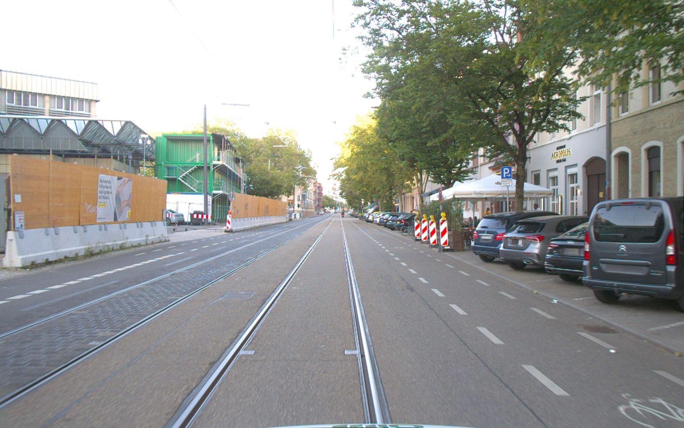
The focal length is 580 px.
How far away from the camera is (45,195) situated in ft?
58.1

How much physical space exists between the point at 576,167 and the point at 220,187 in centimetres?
3932

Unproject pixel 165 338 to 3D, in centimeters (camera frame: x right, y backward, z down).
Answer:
(-220, -695, 147)

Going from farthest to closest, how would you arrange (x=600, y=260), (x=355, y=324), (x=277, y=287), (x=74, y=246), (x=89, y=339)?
1. (x=74, y=246)
2. (x=277, y=287)
3. (x=600, y=260)
4. (x=355, y=324)
5. (x=89, y=339)

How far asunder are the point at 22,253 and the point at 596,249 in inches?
585

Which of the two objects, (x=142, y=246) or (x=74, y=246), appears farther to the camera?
(x=142, y=246)

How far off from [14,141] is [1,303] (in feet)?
153

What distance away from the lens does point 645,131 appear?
20.3 metres

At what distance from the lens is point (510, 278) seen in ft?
46.5

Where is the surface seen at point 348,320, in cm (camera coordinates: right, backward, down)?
(2, -818, 149)

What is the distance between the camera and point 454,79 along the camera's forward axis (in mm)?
18376

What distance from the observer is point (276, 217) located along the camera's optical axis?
7691cm

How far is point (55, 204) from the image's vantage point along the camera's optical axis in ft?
59.8

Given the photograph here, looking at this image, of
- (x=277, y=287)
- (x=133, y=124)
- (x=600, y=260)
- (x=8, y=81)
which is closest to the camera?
(x=600, y=260)

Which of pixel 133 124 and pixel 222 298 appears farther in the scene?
pixel 133 124

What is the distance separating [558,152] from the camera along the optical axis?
2848 centimetres

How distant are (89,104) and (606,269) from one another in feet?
233

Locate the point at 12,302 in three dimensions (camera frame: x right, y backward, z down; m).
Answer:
(-5.98, -10.26, 1.56)

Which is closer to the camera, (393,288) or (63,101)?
(393,288)

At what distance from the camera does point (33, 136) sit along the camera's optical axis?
165 feet

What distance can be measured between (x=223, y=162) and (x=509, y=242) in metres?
46.3

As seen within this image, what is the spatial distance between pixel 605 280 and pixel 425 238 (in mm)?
19647

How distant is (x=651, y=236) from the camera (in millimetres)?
9132
